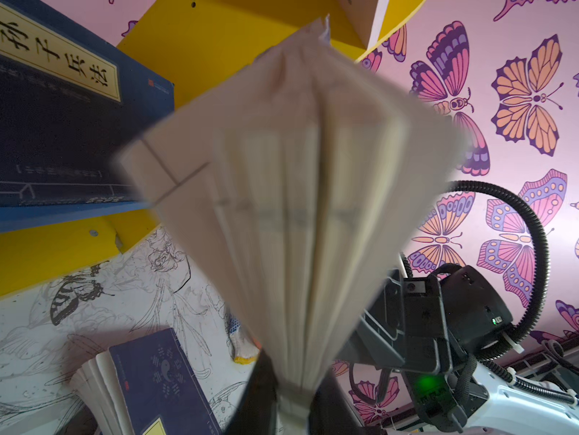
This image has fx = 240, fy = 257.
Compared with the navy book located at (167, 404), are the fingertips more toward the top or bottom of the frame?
Top.
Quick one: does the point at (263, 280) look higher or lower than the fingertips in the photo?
Higher.
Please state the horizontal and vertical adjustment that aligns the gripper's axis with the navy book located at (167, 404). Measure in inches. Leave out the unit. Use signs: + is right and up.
-5.2, -8.0
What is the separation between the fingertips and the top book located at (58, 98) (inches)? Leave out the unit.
8.3
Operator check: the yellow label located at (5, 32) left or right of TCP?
left
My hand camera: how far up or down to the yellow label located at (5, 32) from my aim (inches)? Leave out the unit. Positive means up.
4.4
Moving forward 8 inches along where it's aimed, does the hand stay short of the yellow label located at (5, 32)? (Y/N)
N.
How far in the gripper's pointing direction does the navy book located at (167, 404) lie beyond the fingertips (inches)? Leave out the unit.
3.5
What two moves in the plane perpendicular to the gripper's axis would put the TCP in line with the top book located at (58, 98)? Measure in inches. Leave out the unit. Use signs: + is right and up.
-6.1, 3.1
